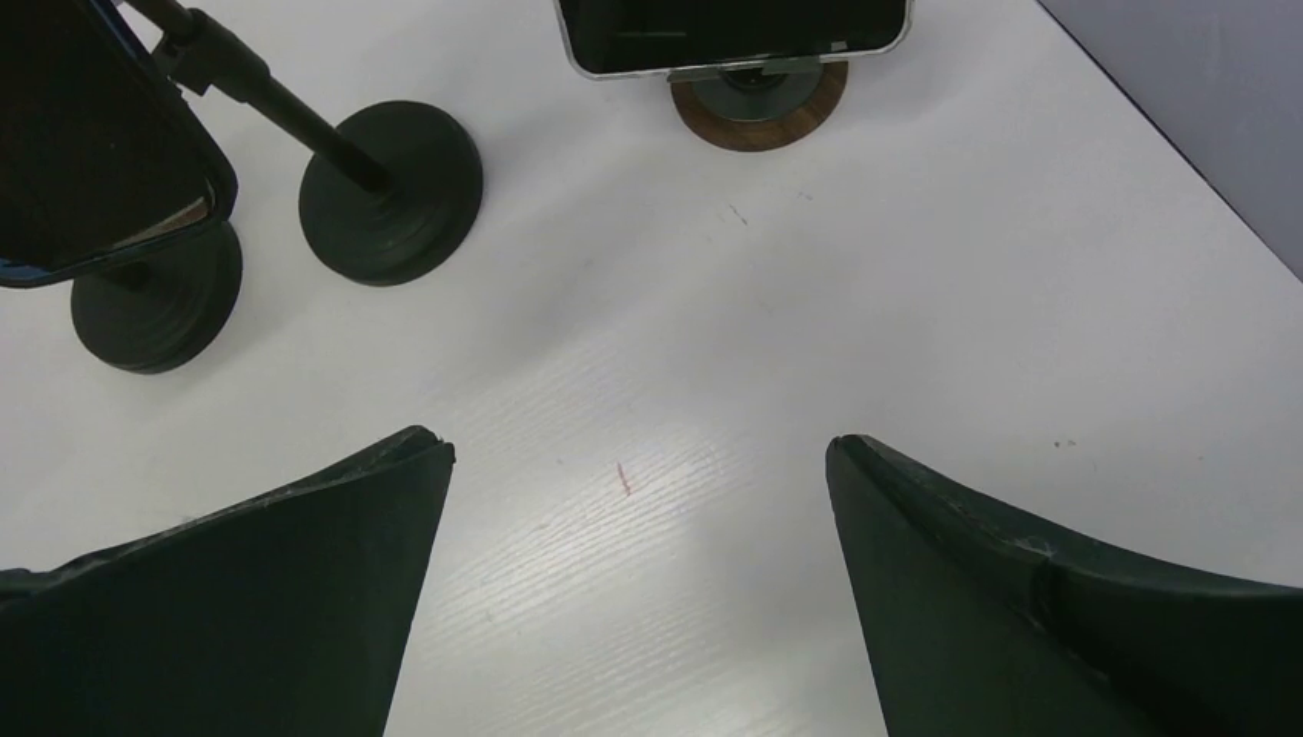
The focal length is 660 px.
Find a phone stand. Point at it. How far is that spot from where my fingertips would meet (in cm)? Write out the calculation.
Where the fingertips would meet: pixel (635, 447), depth ≈ 14.9 cm
Phone stand: pixel (151, 307), depth ≈ 39.1 cm
Ahead = object depth − fingertip depth = 39.1 − 14.9 = 24.2 cm
Right of the fingertips ≈ -29.3 cm
Down from the fingertips ≈ -5.3 cm
Straight-line distance = √(ahead² + right² + down²) = √(24.2² + (-29.3)² + (-5.3)²) = 38.4 cm
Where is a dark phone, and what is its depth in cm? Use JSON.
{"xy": [116, 169], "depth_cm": 16.6}
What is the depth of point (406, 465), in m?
0.12
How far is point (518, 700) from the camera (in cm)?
31.1
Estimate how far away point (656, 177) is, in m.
0.36
